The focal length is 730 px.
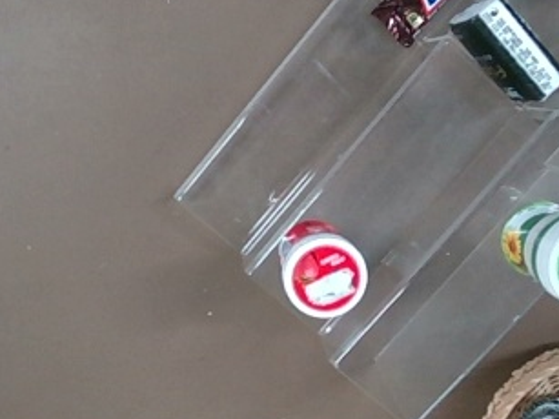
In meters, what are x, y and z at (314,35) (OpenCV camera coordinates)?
(0.028, -0.141, 0.593)

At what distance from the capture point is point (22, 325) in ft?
2.055

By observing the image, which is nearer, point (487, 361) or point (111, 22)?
point (111, 22)

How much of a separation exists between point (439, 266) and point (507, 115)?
13.7 cm

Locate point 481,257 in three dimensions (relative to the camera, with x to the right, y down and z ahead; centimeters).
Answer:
(16.6, 4.0, 60.8)

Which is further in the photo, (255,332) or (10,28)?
(255,332)

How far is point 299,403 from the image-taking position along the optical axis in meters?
0.648

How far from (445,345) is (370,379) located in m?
0.075

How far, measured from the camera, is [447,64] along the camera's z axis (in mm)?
602

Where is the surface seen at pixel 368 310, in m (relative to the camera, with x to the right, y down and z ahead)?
(0.072, 0.082, 0.592)

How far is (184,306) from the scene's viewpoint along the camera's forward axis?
629 mm

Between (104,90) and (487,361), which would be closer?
(104,90)

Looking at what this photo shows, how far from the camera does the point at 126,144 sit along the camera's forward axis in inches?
23.86

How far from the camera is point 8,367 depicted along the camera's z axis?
2.074 feet

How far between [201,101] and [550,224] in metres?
0.304

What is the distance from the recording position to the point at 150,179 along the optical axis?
2.008 ft

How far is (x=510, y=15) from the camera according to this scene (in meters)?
0.440

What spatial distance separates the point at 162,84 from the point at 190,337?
221 millimetres

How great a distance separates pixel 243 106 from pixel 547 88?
0.803ft

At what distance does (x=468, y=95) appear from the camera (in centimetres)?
61.0

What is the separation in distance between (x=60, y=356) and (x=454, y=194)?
0.372 m
